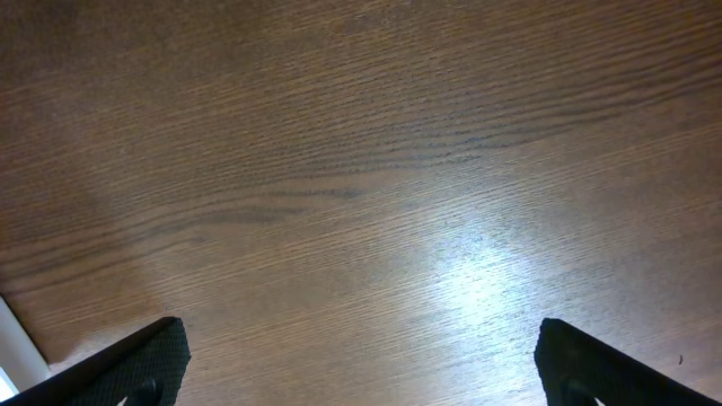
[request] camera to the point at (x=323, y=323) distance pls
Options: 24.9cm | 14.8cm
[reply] 24.9cm
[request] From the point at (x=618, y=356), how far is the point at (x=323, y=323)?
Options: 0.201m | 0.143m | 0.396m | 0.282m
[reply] 0.201m
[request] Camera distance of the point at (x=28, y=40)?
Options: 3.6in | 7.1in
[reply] 7.1in
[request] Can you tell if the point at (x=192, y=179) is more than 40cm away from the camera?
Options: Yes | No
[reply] No
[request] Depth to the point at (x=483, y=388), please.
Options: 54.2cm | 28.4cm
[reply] 28.4cm
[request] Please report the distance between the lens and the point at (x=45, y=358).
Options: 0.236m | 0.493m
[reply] 0.236m
